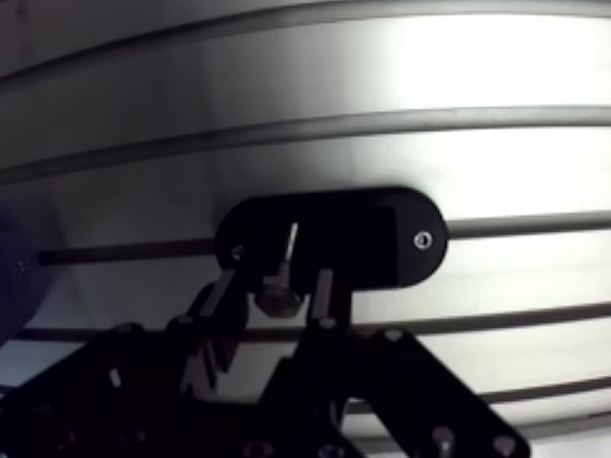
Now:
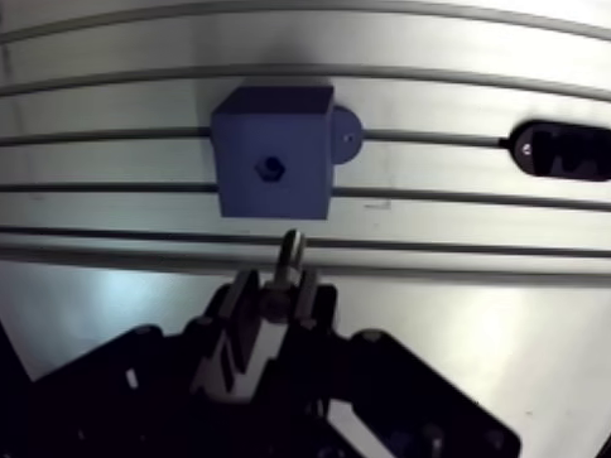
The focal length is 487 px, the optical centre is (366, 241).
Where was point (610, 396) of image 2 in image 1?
out of view
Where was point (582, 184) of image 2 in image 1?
[378, 295]
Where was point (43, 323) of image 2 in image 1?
out of view
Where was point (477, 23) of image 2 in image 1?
[118, 64]
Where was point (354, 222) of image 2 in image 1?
hidden
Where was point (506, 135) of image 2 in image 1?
[210, 233]
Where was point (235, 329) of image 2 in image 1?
on the gripper
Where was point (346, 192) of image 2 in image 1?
[57, 334]
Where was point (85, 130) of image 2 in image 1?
out of view
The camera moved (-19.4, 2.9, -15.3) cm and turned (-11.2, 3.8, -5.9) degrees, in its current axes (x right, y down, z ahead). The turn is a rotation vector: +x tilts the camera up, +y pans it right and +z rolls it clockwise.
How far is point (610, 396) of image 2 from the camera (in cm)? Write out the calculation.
In image 1: out of view, so can't triangulate
Depth by eye: about 51.3 cm
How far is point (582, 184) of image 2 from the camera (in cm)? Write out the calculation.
In image 1: (378, 295)
Lens distortion: too large to triangulate
Depth by eye: about 38.3 cm
